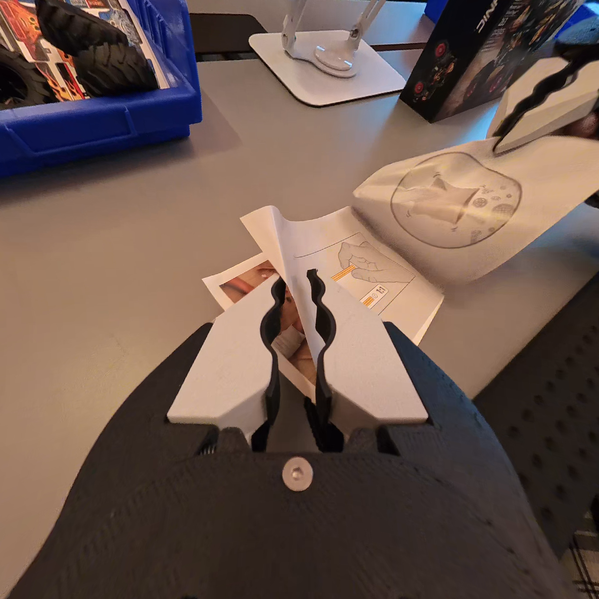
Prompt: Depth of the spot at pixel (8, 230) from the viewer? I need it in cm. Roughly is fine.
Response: 19

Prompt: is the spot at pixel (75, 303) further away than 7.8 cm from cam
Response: yes

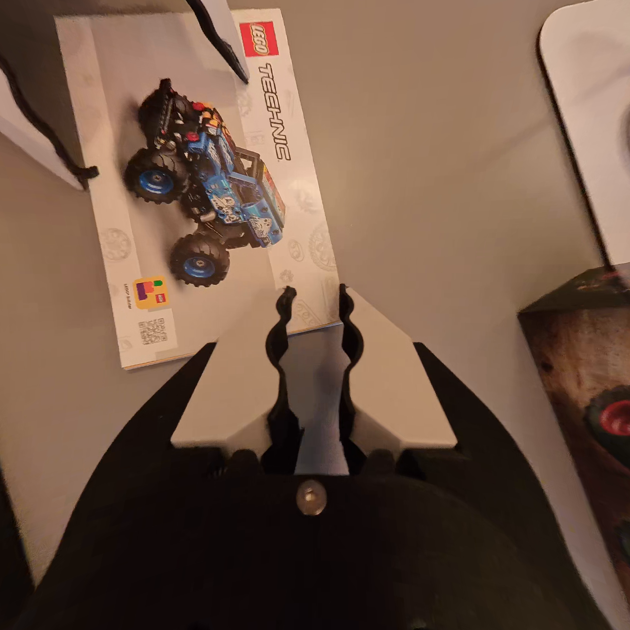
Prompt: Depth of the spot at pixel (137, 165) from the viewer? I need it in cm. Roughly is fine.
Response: 15

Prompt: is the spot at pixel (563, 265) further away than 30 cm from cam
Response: no

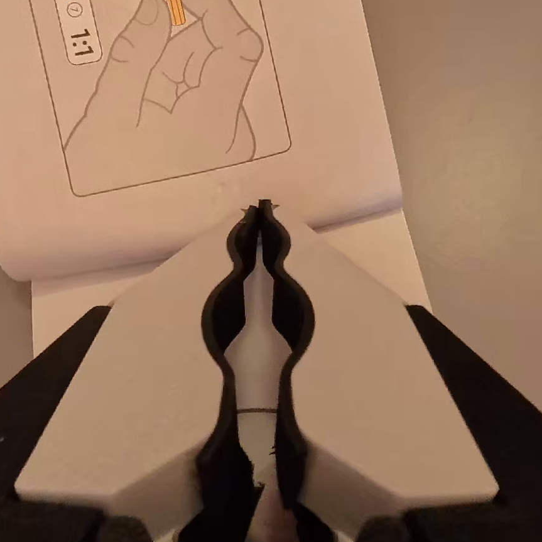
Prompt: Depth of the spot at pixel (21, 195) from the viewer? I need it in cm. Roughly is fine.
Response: 16

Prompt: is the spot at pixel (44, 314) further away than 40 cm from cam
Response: no

